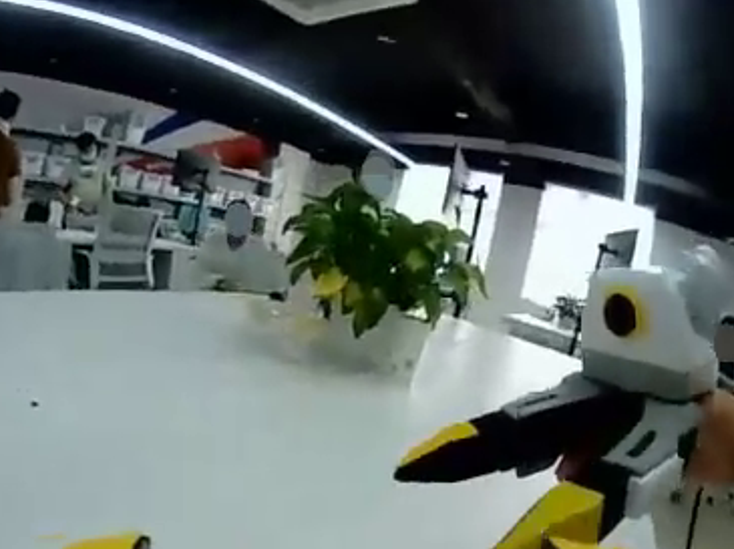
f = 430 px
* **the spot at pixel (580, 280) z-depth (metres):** 5.2
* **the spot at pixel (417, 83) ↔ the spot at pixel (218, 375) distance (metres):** 4.5
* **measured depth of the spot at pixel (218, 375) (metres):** 0.6
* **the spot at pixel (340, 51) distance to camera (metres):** 3.9
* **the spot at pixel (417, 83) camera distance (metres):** 4.4
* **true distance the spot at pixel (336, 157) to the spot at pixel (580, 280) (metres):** 4.2
